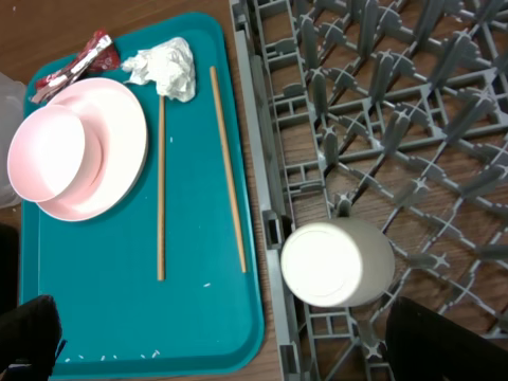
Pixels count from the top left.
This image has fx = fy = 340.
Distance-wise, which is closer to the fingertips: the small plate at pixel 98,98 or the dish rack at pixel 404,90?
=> the dish rack
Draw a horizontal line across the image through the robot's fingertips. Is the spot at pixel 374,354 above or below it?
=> below
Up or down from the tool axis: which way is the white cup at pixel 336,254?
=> down
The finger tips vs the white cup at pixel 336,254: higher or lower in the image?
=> lower
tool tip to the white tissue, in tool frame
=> left: 0.070 m / up: 0.037 m / forward: 0.344 m
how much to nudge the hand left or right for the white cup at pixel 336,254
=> right: 0.075 m
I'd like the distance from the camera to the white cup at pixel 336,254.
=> 0.228 m
